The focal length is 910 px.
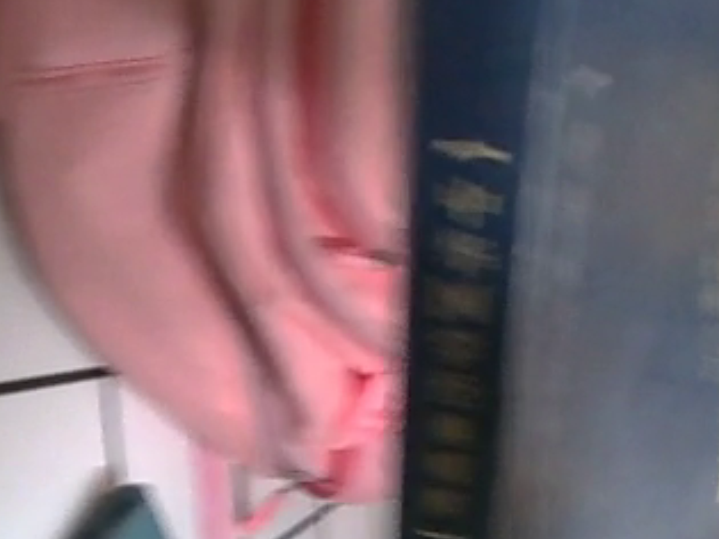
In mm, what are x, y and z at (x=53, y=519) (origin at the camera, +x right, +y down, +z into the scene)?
(-98, 80, 281)

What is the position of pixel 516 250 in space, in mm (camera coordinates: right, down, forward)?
(10, -1, 59)

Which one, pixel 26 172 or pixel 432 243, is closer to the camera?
pixel 432 243

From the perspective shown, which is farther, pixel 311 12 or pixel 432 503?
pixel 311 12

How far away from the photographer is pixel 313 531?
491mm

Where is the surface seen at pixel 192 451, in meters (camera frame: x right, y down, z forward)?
(-0.070, 0.076, 0.373)

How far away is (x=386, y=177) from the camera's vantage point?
1.073 feet

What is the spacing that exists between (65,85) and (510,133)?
0.762ft

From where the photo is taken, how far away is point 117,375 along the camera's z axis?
32.4 centimetres

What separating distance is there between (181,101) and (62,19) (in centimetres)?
4.1

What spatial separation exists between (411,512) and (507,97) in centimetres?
3.1

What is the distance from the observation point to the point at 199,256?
0.295 meters

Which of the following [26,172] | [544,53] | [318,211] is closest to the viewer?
[544,53]

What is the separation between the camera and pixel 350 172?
0.316 m

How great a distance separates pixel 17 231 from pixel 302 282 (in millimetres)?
98

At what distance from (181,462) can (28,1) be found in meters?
0.188

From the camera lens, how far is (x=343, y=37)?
0.295 m

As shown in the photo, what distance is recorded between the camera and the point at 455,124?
0.057m

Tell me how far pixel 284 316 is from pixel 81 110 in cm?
10.1

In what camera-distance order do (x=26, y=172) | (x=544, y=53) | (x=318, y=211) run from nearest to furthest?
(x=544, y=53) → (x=26, y=172) → (x=318, y=211)

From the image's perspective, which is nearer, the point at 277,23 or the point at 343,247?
the point at 277,23

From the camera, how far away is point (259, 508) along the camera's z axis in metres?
0.428

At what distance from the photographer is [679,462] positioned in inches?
4.80
